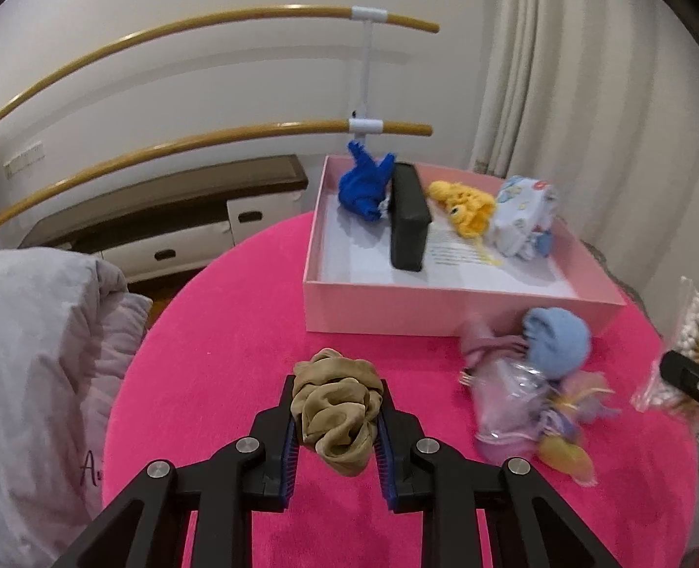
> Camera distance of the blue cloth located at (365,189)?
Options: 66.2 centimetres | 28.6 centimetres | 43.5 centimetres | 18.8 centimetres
28.6 centimetres
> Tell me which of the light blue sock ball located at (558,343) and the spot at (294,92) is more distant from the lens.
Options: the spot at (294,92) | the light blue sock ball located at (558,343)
the spot at (294,92)
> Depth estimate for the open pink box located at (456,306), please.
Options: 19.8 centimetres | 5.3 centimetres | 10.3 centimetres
19.8 centimetres
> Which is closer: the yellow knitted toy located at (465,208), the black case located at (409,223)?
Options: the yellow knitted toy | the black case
the black case
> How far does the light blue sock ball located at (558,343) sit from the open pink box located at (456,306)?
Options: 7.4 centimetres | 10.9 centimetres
7.4 centimetres
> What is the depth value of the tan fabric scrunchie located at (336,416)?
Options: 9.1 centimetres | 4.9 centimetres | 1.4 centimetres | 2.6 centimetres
9.1 centimetres
